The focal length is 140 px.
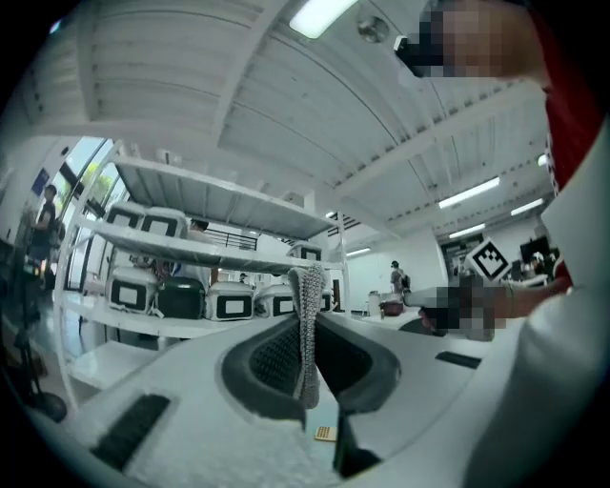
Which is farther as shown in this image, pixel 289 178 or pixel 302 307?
pixel 289 178

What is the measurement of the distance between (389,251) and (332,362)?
531.0 cm

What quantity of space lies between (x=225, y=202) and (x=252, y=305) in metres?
0.819

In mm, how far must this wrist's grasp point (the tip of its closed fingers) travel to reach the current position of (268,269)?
1406

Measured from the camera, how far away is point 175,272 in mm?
1092

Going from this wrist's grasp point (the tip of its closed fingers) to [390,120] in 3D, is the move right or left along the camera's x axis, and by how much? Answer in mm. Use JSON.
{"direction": "right", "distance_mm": 1003}

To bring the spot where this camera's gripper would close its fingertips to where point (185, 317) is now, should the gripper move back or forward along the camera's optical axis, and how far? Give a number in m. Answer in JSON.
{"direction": "forward", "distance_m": 0.536}

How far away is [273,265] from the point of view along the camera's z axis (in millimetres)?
1247

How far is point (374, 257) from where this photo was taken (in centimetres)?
487.0

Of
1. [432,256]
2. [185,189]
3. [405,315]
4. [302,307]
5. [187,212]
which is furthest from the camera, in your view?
[432,256]

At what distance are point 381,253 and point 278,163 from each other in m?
4.438

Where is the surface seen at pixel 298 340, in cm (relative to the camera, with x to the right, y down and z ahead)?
(-0.4, 7.0, 8.8)

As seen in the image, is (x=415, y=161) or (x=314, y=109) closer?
(x=314, y=109)

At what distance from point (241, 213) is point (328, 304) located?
3.744 feet

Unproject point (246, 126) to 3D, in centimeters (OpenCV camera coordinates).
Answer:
(-69.5, -136.6, 137.6)

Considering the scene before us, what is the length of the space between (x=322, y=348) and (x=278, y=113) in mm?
1925

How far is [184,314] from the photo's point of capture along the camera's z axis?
65.1 cm

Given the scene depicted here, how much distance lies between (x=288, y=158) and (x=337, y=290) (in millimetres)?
4014

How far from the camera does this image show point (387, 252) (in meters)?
4.560

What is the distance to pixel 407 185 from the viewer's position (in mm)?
2277

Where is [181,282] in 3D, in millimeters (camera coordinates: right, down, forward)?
(-759, 261, 707)

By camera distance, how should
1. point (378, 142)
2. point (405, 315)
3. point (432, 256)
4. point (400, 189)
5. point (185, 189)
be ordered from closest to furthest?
point (185, 189), point (378, 142), point (405, 315), point (400, 189), point (432, 256)

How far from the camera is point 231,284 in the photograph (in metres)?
0.885

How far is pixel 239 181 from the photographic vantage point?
103.50 inches

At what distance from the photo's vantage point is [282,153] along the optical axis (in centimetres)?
182.5

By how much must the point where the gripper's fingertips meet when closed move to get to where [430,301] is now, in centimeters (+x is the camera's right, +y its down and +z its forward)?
(18.6, 4.2, 6.0)

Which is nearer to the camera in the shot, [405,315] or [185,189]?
[185,189]
